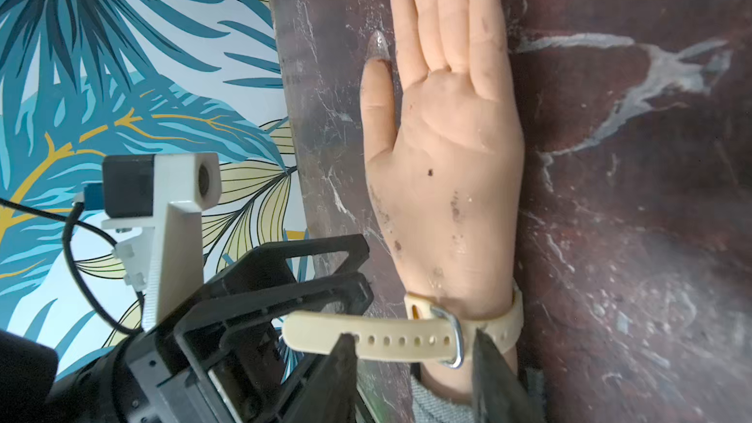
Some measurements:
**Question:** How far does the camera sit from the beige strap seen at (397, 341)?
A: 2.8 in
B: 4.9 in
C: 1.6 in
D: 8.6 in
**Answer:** B

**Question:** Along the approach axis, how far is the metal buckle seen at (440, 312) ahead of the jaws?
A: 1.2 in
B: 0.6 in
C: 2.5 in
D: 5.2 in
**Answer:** A

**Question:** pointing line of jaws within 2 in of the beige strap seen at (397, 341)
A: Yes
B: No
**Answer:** A

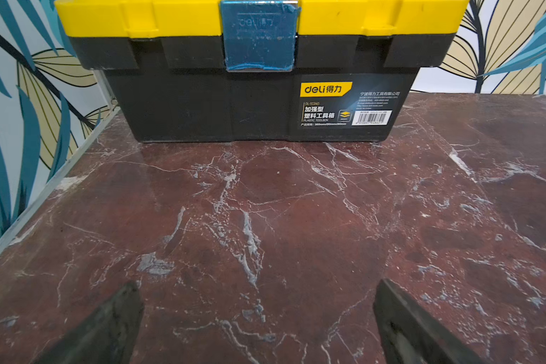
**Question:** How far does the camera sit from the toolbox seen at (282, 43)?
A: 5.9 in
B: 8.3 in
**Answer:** B

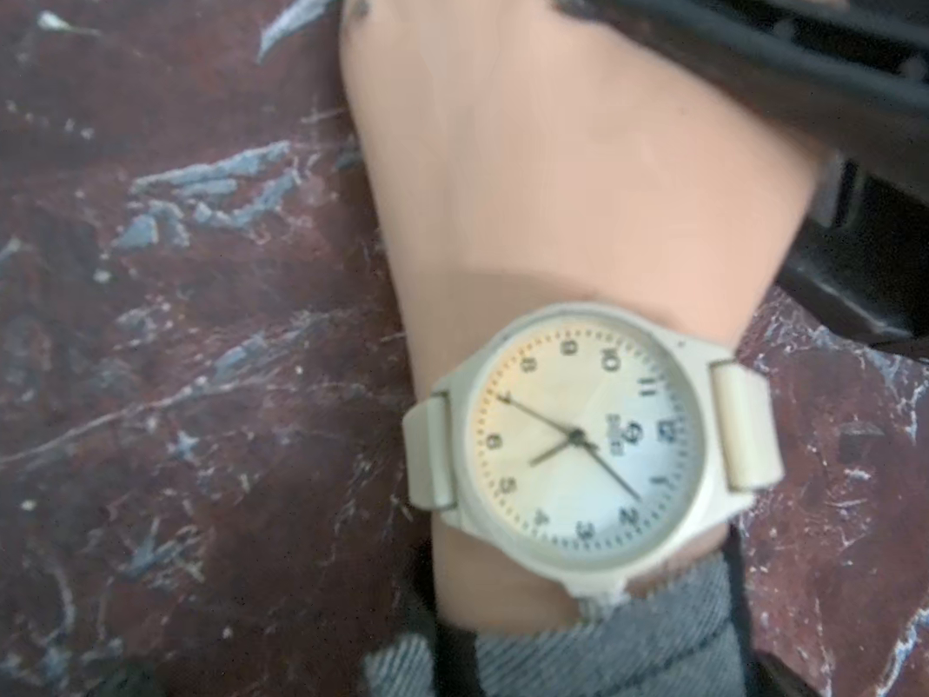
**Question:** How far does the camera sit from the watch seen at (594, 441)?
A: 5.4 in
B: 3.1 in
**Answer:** B

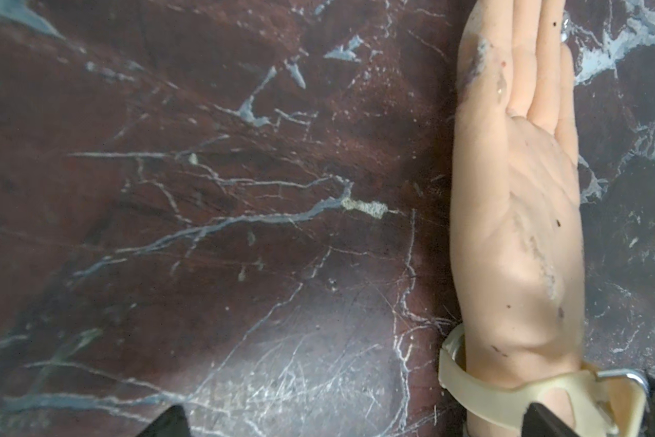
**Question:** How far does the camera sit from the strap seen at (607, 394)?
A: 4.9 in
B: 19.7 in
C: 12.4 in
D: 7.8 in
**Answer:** A

